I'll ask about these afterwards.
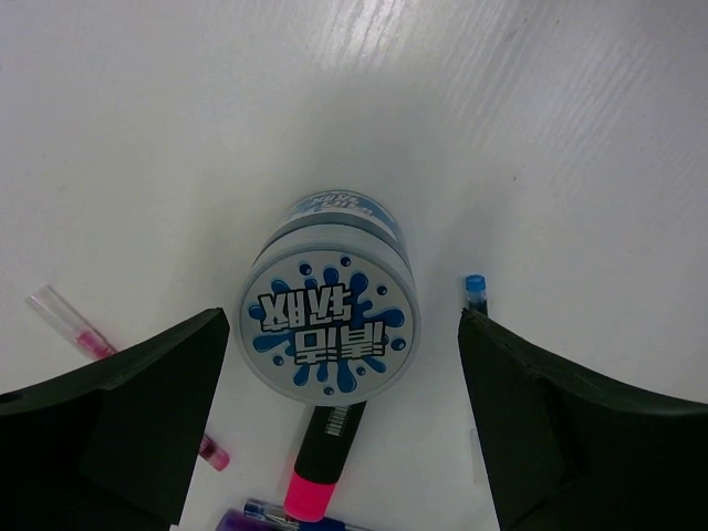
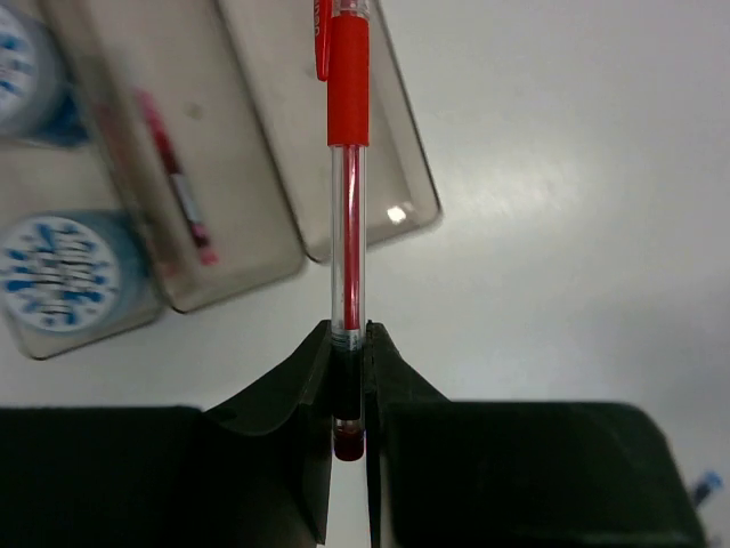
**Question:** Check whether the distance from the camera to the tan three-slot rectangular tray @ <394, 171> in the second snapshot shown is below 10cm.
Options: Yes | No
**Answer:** No

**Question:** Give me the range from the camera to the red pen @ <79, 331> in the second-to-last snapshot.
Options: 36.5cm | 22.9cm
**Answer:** 22.9cm

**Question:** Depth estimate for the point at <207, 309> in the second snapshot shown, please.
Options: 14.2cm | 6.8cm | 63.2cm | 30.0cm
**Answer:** 30.0cm

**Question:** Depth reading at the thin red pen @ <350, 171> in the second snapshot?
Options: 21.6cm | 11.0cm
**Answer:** 11.0cm

